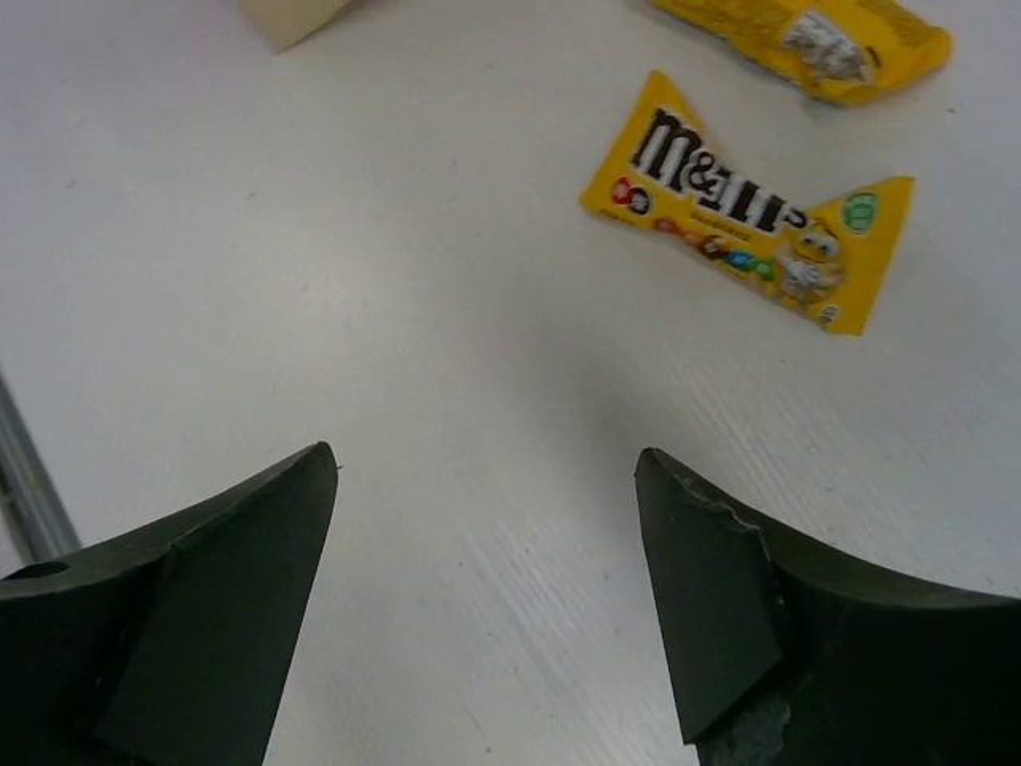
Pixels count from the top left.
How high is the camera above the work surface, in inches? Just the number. 11.4
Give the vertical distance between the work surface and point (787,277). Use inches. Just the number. 0.7
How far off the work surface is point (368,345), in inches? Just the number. 0.0
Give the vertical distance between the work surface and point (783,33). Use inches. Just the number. 1.1
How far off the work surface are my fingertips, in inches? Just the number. 5.7
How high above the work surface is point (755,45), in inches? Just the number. 0.7
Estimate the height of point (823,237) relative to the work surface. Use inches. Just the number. 1.4
